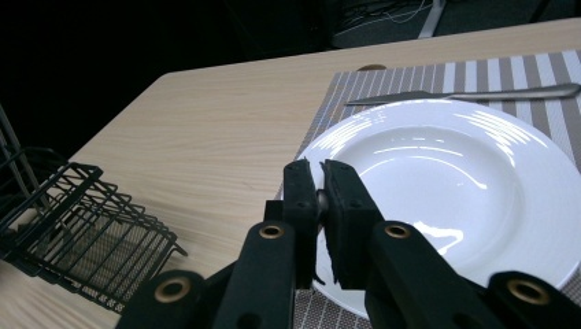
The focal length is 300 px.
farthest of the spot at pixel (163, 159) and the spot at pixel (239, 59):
spot at pixel (239, 59)
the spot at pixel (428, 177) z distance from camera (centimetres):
27
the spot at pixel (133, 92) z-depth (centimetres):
136
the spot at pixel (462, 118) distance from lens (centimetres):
27
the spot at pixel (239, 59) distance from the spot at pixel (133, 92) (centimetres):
70
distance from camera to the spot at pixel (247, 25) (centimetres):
181
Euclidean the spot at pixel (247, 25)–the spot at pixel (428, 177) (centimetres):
181
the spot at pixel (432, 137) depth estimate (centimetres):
28
